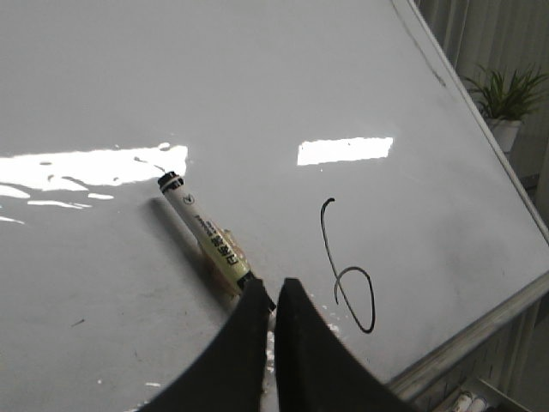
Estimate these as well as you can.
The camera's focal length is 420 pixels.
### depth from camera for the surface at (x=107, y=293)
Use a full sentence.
Relative to the camera, the surface at (x=107, y=293) sits at a depth of 23.4 cm.

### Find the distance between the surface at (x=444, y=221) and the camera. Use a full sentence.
By my estimate, the surface at (x=444, y=221) is 45.7 cm from the camera.

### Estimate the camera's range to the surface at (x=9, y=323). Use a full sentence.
The camera is separated from the surface at (x=9, y=323) by 20.2 cm.

